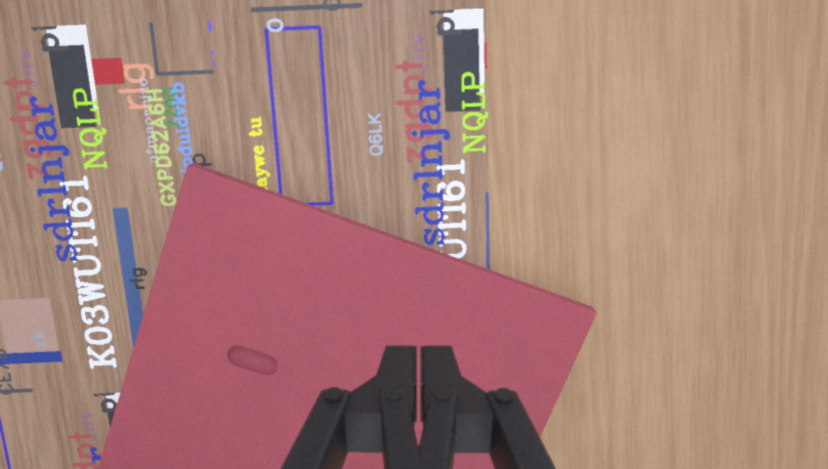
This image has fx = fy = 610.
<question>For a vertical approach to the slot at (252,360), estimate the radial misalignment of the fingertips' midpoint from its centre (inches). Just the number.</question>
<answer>3.5</answer>
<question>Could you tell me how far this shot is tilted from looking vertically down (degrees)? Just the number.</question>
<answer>12</answer>
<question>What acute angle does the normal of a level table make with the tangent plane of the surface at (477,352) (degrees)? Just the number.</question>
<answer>90</answer>
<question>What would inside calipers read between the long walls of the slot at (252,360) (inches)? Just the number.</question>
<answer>0.4</answer>
